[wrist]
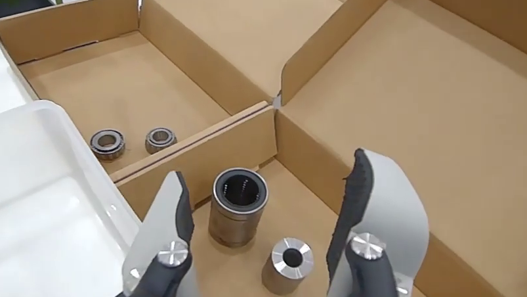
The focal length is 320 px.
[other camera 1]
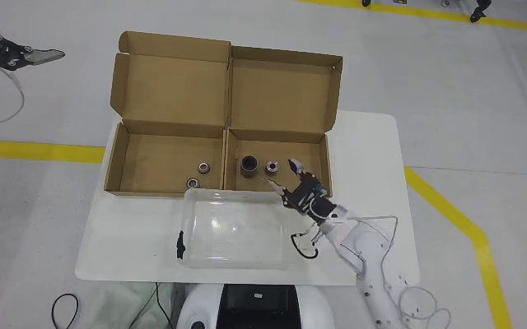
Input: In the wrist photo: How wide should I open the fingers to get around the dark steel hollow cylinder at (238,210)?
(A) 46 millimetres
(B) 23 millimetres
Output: A
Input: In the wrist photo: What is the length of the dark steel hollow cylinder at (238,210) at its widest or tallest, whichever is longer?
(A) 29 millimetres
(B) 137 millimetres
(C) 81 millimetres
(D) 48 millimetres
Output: C
